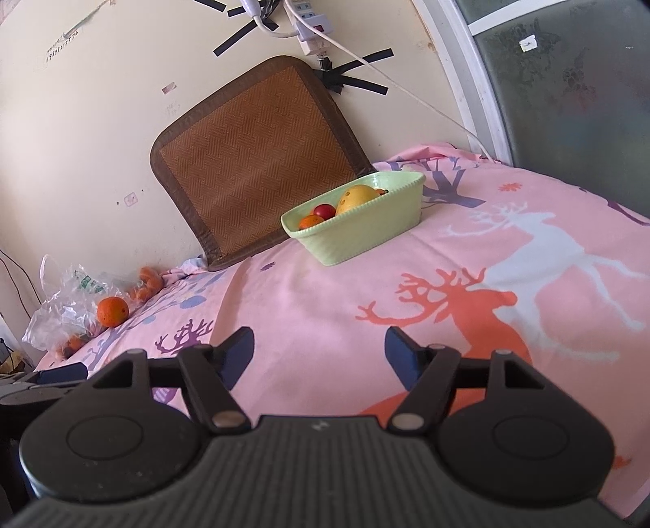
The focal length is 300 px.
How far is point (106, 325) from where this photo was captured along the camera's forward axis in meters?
0.500

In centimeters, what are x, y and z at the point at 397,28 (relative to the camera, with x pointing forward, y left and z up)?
(49.7, -17.3, 49.9)

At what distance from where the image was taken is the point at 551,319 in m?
0.147

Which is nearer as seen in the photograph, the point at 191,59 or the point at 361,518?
the point at 361,518

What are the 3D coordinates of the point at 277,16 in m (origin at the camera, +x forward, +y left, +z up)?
(0.472, 0.082, 0.502)

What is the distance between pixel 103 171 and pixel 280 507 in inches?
30.26

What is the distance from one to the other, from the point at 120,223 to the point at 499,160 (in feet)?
2.811

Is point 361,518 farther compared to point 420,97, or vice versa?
point 420,97

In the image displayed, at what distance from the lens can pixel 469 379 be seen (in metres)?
0.083

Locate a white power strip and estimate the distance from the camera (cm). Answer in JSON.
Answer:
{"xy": [312, 46], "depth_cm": 47.7}

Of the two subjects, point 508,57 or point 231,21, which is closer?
point 508,57

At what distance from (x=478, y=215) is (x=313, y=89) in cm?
40.6

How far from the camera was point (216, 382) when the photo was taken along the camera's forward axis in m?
0.071

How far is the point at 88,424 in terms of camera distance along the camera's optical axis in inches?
1.72

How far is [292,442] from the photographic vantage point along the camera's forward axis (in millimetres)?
50

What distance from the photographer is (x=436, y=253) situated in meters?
0.273

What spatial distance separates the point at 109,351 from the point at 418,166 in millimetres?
662

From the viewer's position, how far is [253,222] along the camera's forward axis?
2.018 feet
